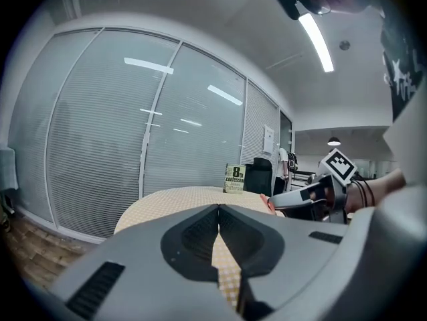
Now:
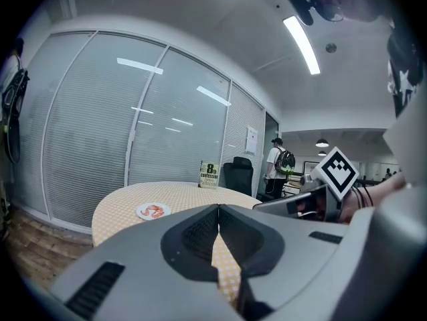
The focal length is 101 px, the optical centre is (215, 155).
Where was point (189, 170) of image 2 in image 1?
[207, 173]
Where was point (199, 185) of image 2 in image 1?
[225, 191]
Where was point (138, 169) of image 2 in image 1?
[153, 173]
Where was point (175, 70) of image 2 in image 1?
[190, 66]
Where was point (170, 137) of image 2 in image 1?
[188, 138]
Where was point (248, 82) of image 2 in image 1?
[262, 79]
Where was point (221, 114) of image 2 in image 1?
[238, 113]
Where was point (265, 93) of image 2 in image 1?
[278, 91]
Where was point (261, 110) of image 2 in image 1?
[275, 108]
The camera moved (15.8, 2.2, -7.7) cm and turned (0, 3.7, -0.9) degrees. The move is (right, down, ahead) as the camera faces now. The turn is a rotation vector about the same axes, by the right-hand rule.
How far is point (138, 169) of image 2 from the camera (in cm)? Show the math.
Match in image 1: (153, 173)
Lens distortion: too large to triangulate
Estimated depth: about 83.7 cm
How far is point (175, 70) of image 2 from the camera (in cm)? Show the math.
Match in image 1: (190, 66)
Lens distortion: too large to triangulate
Estimated depth: about 94.9 cm
